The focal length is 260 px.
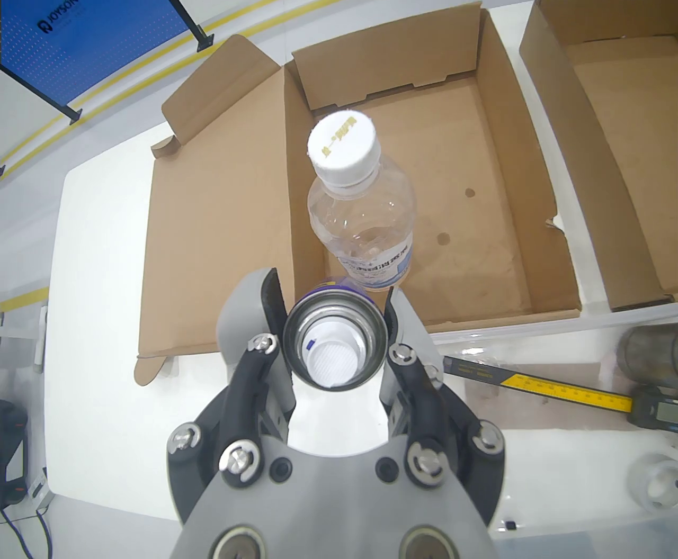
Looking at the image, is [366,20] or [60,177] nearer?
[366,20]

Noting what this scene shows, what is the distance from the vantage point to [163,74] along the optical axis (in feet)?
5.819

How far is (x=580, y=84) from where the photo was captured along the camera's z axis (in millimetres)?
190

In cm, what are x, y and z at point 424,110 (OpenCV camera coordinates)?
(10.7, -21.3, 29.2)

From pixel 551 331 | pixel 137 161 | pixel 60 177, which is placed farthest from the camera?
pixel 60 177

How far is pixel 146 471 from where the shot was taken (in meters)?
0.313

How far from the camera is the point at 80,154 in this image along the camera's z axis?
191.6 centimetres

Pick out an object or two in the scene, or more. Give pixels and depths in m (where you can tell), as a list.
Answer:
- spray can (335,350): 0.101 m
- clear bottle (359,211)

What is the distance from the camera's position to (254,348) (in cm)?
9.6

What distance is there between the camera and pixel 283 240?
0.784 feet

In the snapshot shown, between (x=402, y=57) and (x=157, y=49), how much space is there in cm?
258.7

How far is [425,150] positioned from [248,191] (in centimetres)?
20.5

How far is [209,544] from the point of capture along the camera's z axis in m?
0.046

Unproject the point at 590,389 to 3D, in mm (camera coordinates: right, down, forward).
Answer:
(221, 86, 201)

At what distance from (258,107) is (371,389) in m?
0.341

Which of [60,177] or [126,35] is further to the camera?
[60,177]

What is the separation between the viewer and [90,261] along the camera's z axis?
0.407m

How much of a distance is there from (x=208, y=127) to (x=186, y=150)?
0.178 ft
